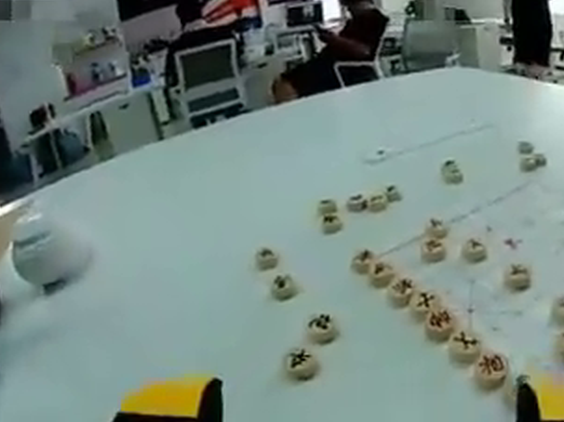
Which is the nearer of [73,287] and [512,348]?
[512,348]

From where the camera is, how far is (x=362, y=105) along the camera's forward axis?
3.161 feet

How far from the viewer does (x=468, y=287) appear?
0.324m

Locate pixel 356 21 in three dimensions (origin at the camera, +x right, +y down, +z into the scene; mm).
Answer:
(463, -1295, 2415)

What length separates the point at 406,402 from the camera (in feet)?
0.794

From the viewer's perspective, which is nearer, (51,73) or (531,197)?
(531,197)

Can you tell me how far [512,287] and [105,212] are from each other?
67.4cm

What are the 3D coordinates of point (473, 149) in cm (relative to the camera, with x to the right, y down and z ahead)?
(31.5, -10.3, 58.9)

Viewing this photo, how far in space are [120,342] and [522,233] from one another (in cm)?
44.5

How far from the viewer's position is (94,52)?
3.318 m

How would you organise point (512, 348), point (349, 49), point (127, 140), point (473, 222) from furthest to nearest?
point (127, 140) → point (349, 49) → point (473, 222) → point (512, 348)

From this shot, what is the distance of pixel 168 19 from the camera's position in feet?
16.789

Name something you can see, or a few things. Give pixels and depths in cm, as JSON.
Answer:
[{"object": "wide white worktop", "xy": [200, 211], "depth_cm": 60.4}]

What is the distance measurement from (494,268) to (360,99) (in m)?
0.765

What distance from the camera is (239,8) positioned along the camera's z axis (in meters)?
5.509

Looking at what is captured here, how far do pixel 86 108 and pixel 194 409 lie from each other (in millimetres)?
3614

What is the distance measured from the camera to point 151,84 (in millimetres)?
3166

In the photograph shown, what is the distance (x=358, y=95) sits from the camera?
1061 millimetres
